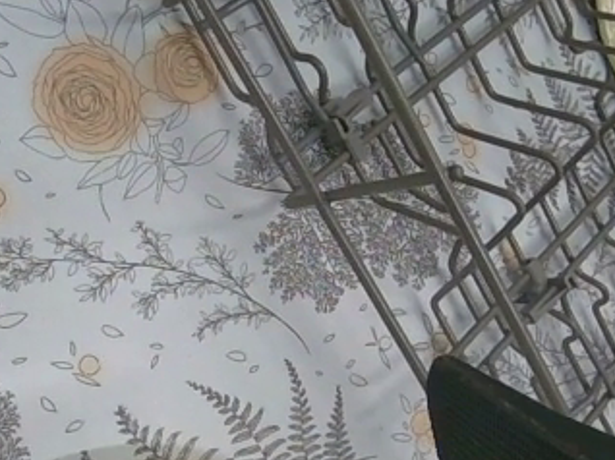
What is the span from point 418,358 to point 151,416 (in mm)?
111

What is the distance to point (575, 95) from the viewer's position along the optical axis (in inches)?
15.98

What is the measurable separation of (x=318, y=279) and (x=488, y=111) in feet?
0.405

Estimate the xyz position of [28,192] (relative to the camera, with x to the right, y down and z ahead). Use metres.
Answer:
(-0.093, -0.013, 0.246)

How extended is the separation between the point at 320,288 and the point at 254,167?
5.7 centimetres

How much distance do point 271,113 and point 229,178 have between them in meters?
0.041

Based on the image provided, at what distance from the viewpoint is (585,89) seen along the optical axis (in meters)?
0.410

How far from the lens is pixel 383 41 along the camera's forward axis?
1.096ft

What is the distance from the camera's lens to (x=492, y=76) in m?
0.372

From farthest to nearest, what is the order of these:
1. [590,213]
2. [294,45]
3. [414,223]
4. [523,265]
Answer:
[590,213] > [523,265] > [414,223] > [294,45]

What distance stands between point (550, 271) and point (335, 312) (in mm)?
127

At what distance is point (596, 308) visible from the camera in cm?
39.8

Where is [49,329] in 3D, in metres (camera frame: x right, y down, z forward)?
(-0.087, 0.034, 0.247)

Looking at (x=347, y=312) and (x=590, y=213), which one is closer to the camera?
(x=347, y=312)

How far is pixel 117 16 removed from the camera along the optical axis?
0.878 feet

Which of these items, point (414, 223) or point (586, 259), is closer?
point (414, 223)

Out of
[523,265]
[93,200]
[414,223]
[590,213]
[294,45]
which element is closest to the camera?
[93,200]

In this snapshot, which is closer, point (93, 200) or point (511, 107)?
point (93, 200)

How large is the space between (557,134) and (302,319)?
6.93 inches

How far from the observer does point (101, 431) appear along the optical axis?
25.5 centimetres

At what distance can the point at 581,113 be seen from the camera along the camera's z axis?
0.407 meters

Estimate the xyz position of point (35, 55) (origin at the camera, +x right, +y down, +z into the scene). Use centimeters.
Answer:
(-9.2, -5.9, 25.0)

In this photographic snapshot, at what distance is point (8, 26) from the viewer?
0.246 m
